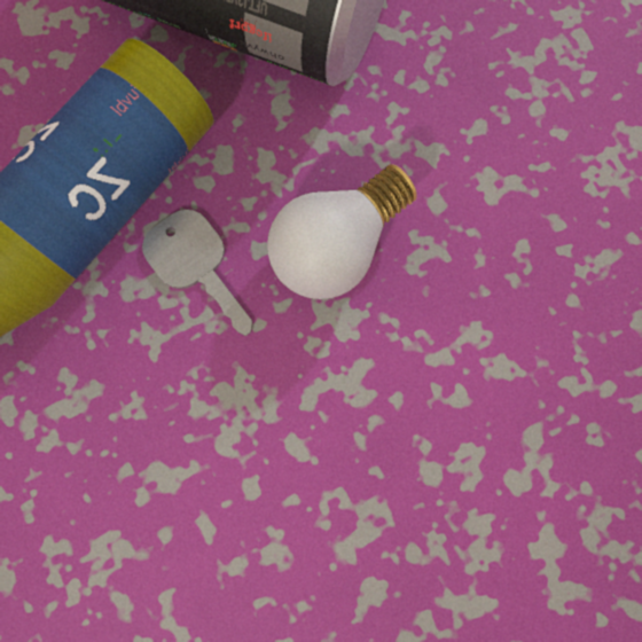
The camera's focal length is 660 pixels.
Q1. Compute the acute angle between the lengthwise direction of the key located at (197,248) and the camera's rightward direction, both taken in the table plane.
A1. ~52 degrees

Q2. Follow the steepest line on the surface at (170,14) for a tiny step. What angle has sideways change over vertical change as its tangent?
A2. ~4 degrees

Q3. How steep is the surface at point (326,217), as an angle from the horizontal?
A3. ~13 degrees

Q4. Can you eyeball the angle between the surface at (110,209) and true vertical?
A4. ~21 degrees

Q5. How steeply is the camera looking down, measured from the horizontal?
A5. ~78 degrees

